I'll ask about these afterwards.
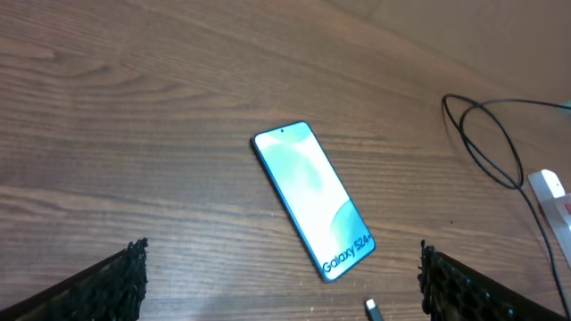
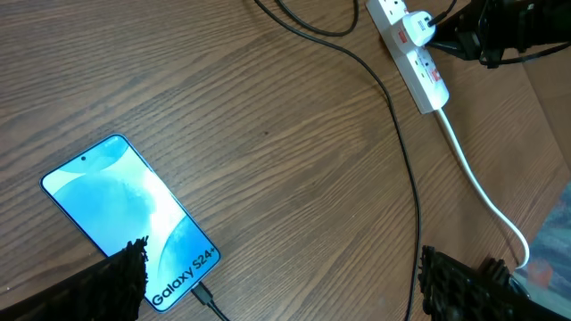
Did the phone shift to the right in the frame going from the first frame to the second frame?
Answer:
No
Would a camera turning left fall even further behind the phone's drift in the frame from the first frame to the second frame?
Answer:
No
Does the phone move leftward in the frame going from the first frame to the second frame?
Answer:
Yes
